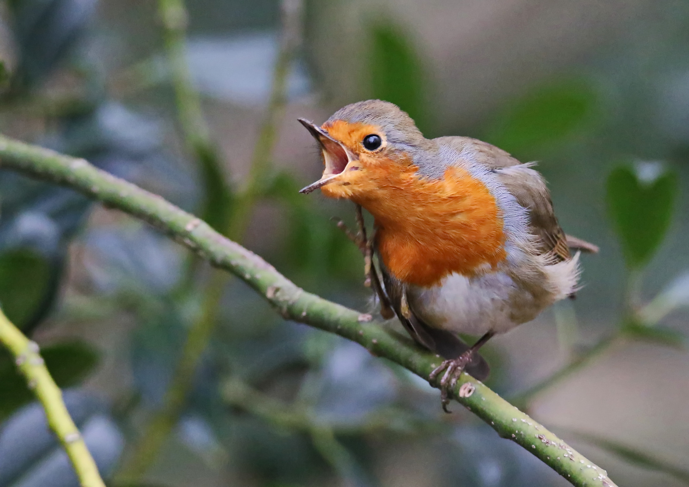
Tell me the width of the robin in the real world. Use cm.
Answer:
5.3 cm
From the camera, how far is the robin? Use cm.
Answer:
28.5 cm
